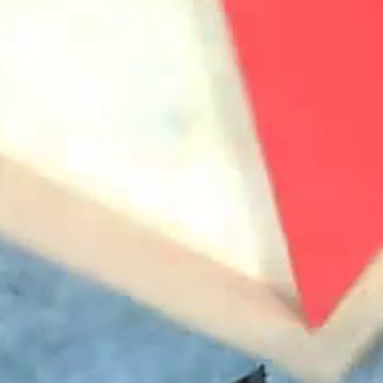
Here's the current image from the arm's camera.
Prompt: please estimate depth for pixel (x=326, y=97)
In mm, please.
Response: about 126mm

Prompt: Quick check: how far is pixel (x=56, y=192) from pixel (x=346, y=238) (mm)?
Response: about 45mm

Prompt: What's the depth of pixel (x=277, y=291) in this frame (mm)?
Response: about 144mm

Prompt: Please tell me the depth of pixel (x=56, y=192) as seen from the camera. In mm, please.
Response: about 139mm

